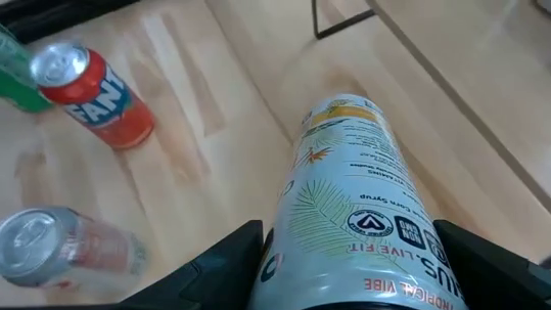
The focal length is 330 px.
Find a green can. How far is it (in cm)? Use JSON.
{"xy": [17, 87], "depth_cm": 39.2}
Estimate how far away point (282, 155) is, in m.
0.403
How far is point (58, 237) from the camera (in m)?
0.252
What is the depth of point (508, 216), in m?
0.365
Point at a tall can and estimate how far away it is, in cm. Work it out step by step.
Pixel: (79, 82)
Endpoints: (74, 118), (111, 69)
Size in the image = sqrt((111 - 74)^2 + (118 - 69)^2) = 61 px
Real size: about 6.2 cm
Depth = focal length * real size / size in the image = 330 * 6.2 / 61 = 33.5 cm
